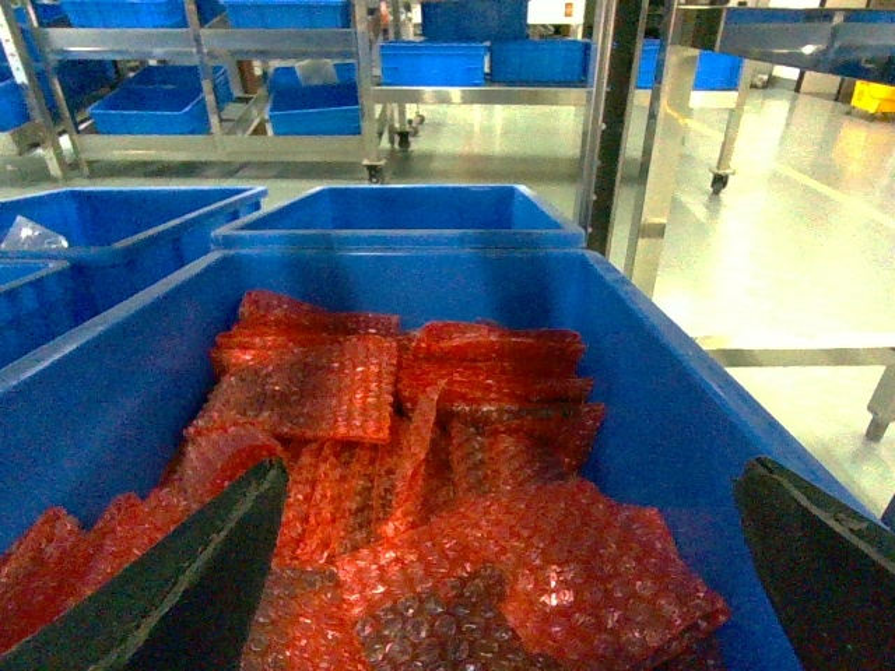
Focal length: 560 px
fingertip-to-big blue bin at (98, 406) lateral offset: 20.9 centimetres left
